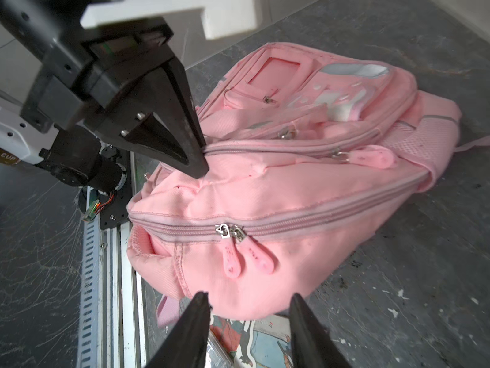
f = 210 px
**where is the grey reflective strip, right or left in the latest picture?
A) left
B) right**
B

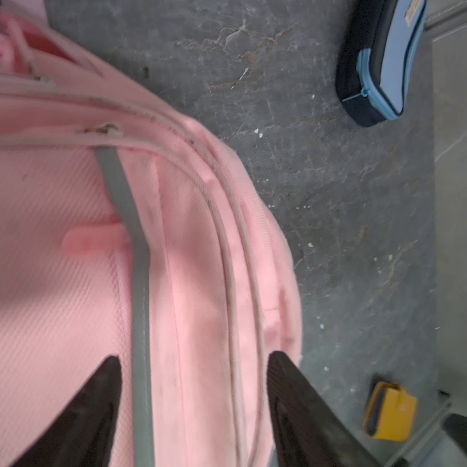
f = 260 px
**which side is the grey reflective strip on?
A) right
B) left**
B

